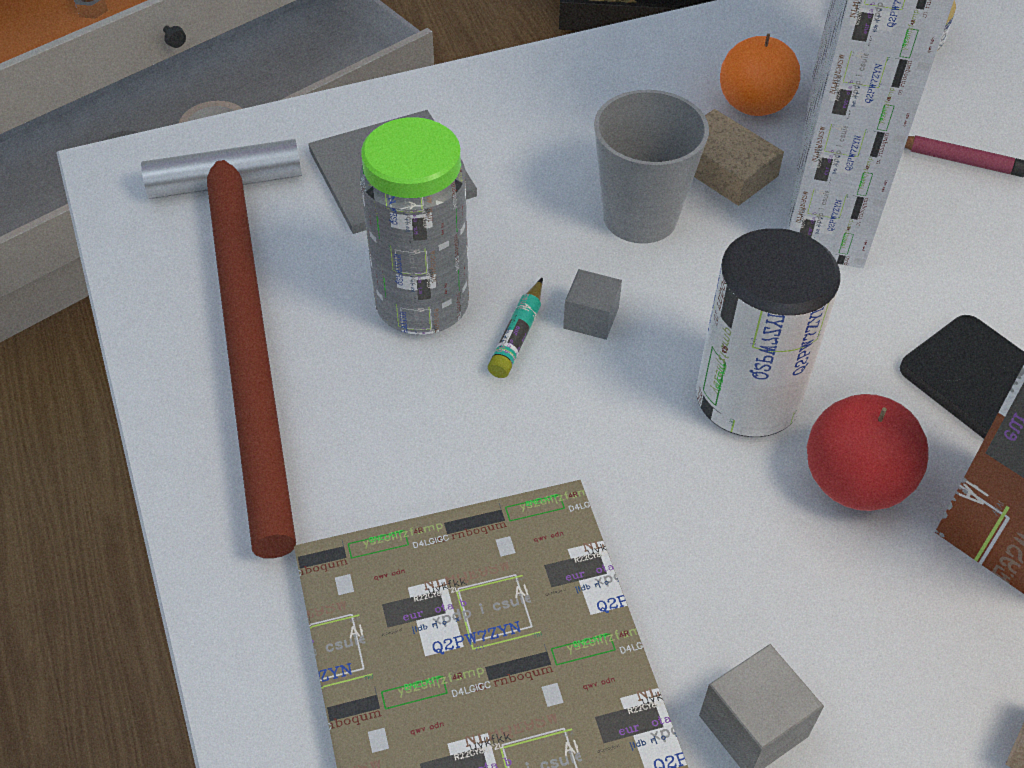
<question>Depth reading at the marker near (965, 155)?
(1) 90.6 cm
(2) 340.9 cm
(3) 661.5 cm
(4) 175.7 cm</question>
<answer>(1) 90.6 cm</answer>
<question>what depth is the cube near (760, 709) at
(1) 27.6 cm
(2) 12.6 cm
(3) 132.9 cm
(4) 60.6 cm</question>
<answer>(4) 60.6 cm</answer>
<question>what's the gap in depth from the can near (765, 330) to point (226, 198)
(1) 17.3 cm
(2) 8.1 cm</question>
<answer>(1) 17.3 cm</answer>
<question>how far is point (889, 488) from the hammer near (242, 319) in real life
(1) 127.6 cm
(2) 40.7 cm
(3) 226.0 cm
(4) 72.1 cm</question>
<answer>(2) 40.7 cm</answer>
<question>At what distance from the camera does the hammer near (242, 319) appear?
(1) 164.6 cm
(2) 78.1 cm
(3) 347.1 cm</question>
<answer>(2) 78.1 cm</answer>
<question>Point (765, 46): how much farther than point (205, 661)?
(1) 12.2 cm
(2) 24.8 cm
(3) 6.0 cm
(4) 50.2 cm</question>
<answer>(2) 24.8 cm</answer>
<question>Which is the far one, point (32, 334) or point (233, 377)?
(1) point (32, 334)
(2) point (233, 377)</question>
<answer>(1) point (32, 334)</answer>
